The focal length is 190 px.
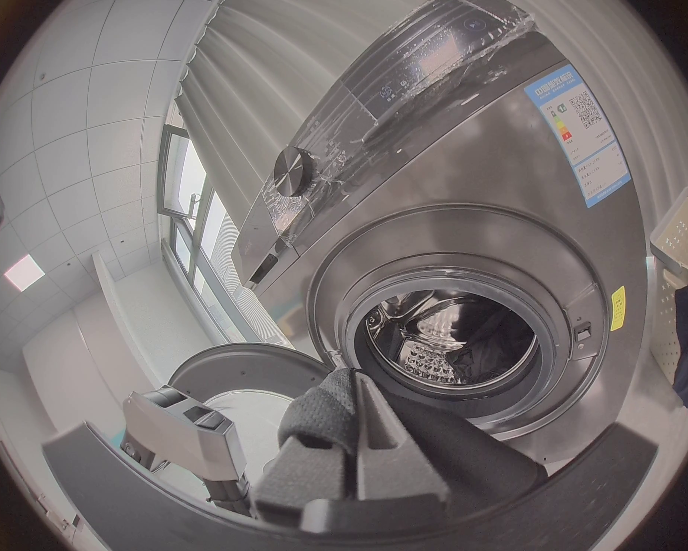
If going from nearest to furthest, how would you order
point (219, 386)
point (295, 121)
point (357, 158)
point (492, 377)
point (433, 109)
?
point (433, 109)
point (357, 158)
point (219, 386)
point (492, 377)
point (295, 121)

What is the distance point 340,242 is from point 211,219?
2344mm

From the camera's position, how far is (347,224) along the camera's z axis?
0.691 ft

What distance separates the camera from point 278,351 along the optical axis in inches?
13.18

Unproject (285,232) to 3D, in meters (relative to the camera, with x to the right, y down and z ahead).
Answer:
(-0.080, -0.059, 0.255)

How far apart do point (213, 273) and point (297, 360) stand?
2.763 metres

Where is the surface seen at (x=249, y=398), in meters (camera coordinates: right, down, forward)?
(-0.176, 0.230, 0.301)

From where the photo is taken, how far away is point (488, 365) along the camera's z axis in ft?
1.217

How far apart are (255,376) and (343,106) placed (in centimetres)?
41.3

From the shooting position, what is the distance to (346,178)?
183mm

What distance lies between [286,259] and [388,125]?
22.4 centimetres

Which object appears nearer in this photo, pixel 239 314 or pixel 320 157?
pixel 320 157

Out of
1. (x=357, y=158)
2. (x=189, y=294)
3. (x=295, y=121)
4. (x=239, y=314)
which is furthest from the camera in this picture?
(x=189, y=294)

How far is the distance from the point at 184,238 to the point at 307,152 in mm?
3186

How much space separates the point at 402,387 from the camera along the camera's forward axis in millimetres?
363

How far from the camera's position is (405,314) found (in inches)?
23.50

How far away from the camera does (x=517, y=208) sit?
0.121 m

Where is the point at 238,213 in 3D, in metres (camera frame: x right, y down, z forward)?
(-0.685, -0.403, 1.121)

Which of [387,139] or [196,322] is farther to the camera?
[196,322]

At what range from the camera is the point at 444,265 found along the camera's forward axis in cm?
18.6

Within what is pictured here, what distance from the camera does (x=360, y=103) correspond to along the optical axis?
0.462 feet

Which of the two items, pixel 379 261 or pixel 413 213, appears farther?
pixel 379 261

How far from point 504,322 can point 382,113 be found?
524 millimetres
